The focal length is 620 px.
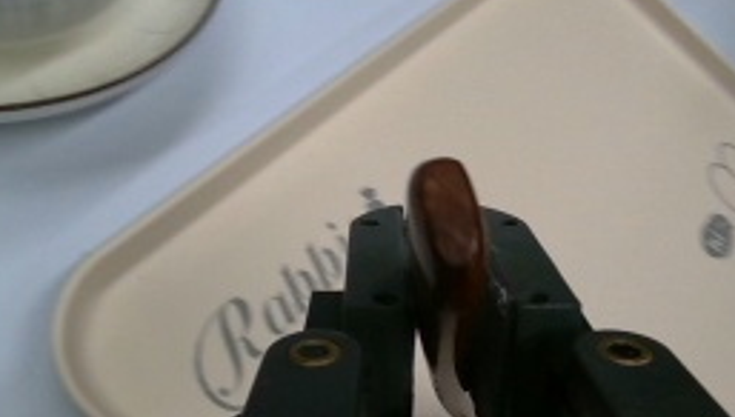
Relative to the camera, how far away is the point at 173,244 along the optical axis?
0.209m

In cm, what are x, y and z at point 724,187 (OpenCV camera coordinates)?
(20.0, -1.2, 33.9)

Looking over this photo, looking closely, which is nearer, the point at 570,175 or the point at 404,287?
the point at 404,287

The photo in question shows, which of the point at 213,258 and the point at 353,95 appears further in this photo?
the point at 353,95

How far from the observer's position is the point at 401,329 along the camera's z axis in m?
0.082

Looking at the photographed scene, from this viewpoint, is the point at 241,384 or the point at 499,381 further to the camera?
the point at 241,384

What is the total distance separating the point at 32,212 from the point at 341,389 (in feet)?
0.561

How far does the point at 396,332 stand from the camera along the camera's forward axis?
0.269ft

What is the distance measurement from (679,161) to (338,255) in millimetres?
213

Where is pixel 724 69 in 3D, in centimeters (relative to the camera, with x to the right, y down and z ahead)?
(22.0, -8.5, 37.9)

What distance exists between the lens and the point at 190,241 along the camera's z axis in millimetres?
212

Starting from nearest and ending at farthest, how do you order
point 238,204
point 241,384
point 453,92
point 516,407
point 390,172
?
point 516,407 < point 241,384 < point 238,204 < point 390,172 < point 453,92

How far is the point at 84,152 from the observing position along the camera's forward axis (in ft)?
0.710

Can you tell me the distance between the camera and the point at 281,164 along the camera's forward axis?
0.240 m

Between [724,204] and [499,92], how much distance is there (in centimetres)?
14.5

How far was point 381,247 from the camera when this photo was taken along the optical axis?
10.2 cm

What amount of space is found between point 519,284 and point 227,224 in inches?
5.96

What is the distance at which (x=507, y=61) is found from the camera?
319 millimetres

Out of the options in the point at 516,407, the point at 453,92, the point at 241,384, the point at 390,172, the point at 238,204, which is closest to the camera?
the point at 516,407

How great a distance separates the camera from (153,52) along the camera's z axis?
21.9 cm

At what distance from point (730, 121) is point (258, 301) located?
0.316 meters

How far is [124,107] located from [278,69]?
6.5 cm

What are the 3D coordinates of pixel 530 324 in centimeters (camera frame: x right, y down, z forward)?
(2.1, 1.5, 7.9)
